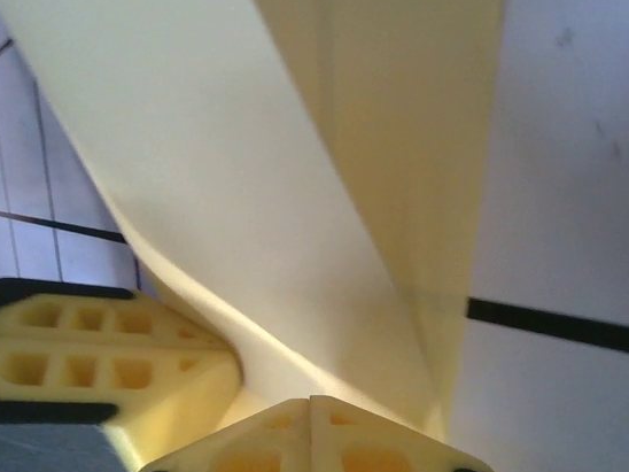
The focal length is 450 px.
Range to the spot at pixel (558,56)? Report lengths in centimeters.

about 6.5 cm

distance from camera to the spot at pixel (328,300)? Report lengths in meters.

about 0.097 m

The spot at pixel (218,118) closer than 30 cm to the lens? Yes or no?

yes

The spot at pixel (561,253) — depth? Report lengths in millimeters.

about 67 mm

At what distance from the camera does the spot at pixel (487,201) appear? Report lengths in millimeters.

about 74 mm

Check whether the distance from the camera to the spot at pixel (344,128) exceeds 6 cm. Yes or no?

yes

